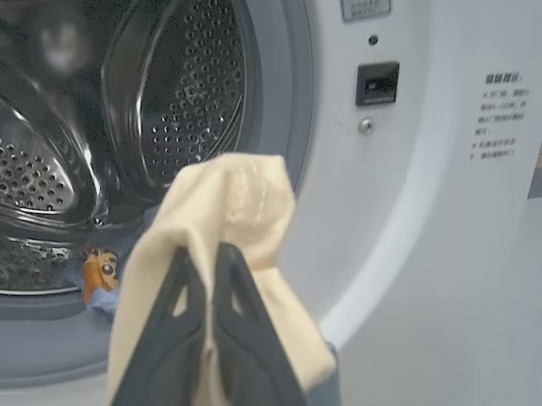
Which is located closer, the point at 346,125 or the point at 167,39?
the point at 346,125

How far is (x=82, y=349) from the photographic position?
0.284m

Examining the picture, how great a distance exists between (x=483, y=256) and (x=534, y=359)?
536mm

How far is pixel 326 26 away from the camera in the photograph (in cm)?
22.8

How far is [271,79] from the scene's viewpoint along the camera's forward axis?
23.0cm

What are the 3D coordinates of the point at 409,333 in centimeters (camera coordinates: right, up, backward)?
(9.3, -8.9, -32.2)

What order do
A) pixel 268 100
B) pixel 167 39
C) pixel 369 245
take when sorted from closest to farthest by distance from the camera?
pixel 268 100, pixel 369 245, pixel 167 39

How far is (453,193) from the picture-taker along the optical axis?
27.4 centimetres

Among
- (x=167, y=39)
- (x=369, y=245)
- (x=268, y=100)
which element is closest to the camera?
(x=268, y=100)

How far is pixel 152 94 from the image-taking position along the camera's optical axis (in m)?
0.538

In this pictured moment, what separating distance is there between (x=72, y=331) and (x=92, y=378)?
0.034 m

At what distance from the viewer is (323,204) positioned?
10.84 inches

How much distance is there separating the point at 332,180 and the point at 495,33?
0.354 feet

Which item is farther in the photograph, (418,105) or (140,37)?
(140,37)

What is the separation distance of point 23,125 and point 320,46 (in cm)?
45.5

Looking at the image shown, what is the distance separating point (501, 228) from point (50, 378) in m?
0.297

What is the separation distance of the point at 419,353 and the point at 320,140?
0.178 metres

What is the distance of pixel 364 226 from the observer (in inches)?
11.30

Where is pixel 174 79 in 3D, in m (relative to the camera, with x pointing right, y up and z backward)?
(-0.109, 0.140, -0.520)

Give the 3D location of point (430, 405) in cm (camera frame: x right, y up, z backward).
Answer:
(12.3, -15.7, -36.9)

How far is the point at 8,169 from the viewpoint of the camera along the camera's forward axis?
0.541 meters

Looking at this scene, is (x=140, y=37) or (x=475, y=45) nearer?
(x=475, y=45)

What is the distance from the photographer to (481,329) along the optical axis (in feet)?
1.117
